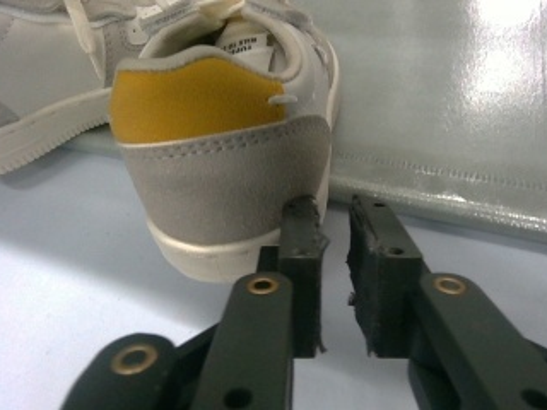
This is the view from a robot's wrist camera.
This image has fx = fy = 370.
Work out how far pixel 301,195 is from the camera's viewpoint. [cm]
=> 9.9
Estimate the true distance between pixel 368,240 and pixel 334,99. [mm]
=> 113
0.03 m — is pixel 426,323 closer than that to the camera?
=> No.
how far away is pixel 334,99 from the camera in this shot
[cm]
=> 17.7
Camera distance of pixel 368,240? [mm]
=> 81
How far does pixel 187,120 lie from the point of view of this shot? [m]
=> 0.100
